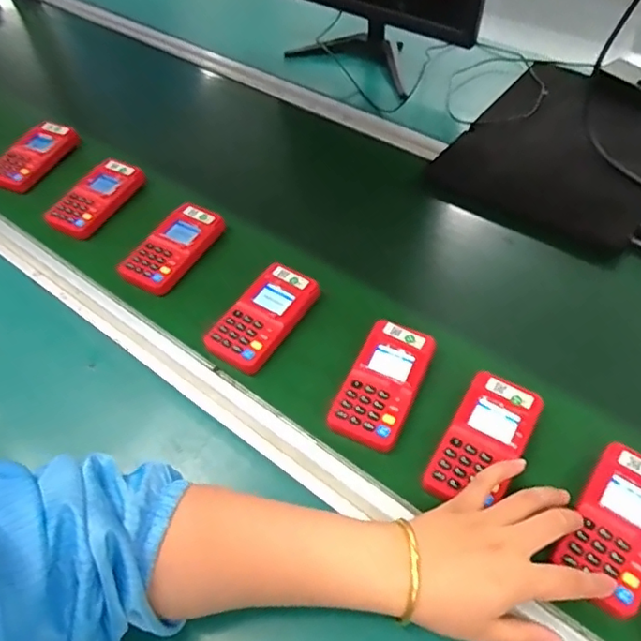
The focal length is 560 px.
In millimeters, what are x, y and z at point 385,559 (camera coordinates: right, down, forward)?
(43, 156, 367)

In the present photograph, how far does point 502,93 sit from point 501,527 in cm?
64.5

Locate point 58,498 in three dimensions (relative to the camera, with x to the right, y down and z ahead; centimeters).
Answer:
(-16.0, 10.9, 34.2)

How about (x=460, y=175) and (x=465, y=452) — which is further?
(x=460, y=175)

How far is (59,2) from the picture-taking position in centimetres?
105.2

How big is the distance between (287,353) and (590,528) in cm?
29.7

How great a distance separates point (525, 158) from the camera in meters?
0.693

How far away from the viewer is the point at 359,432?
0.486m

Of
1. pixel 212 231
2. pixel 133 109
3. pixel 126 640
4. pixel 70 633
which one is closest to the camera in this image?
pixel 70 633

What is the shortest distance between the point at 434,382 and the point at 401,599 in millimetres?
223

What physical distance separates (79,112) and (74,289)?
0.686 m

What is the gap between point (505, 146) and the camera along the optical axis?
0.706 metres

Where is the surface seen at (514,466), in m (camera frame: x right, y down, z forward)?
(0.146, 0.110, 0.422)

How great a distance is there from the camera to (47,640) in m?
0.328

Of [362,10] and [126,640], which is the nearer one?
[126,640]

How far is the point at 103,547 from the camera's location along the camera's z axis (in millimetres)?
335

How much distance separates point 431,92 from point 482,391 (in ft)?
1.577

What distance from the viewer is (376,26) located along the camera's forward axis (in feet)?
2.829

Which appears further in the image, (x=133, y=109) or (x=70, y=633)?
(x=133, y=109)

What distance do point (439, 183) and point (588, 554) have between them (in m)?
0.444

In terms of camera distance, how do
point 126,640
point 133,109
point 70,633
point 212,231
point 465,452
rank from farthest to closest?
point 133,109 → point 212,231 → point 465,452 → point 126,640 → point 70,633

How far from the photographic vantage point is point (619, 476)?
445mm

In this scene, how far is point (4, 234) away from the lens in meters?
0.676
